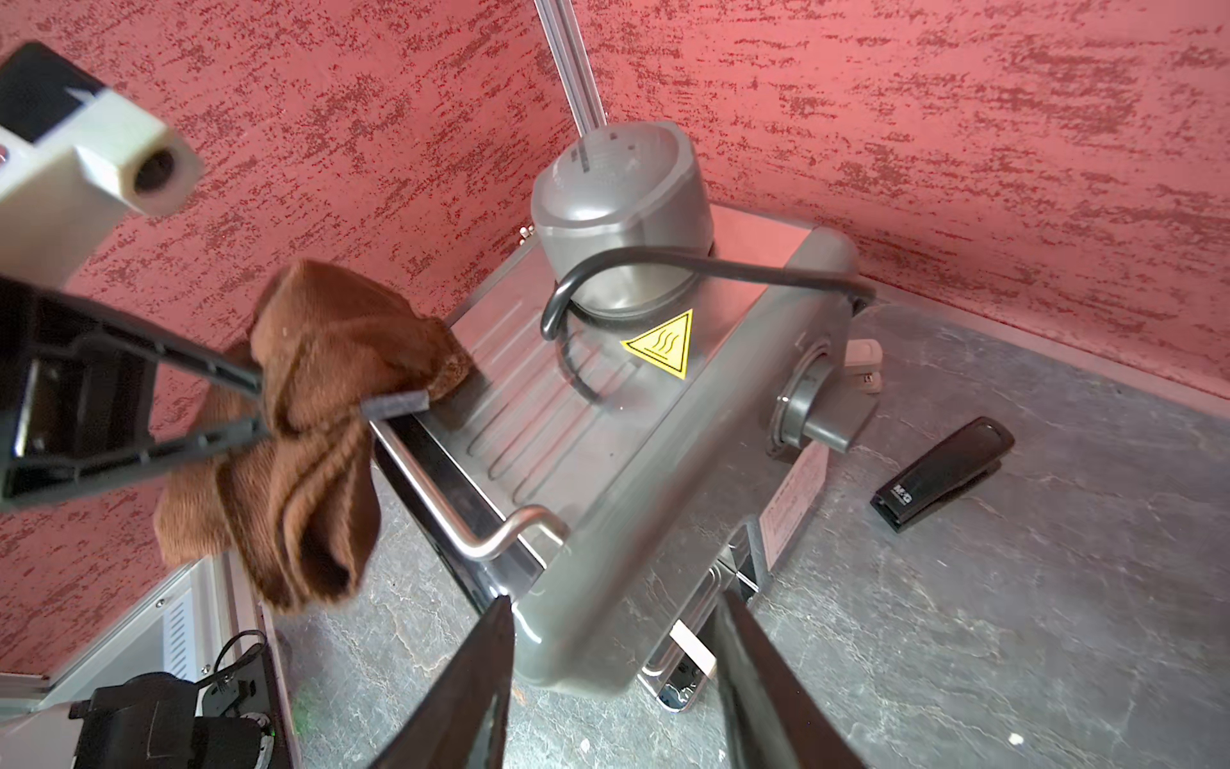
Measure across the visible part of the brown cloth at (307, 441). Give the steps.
Physical size: about 6.9 cm
Opposite edges: (208, 390), (371, 474)
Size in pixels = sqrt((371 - 208)^2 + (474 - 390)^2) = 183 px
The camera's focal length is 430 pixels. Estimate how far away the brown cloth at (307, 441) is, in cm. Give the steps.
Distance = focal length * physical size / size in pixels = 430 * 6.9 / 183 = 16.2 cm
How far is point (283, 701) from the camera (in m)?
0.436
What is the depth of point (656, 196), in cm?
15.8
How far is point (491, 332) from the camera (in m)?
0.212
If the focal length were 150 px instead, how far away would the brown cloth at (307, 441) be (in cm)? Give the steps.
Distance = focal length * physical size / size in pixels = 150 * 6.9 / 183 = 5.7 cm
